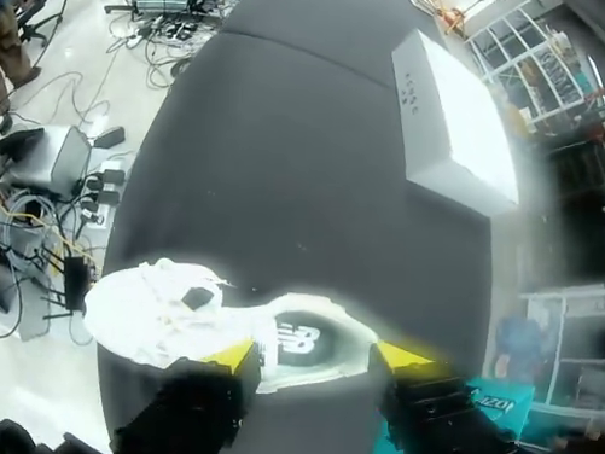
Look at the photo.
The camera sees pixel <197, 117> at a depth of 303 millimetres.
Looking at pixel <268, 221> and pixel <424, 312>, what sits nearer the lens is pixel <268, 221>.
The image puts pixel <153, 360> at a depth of 165 millimetres.
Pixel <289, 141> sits 343 millimetres from the camera.
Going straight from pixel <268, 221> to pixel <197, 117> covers 175 millimetres.
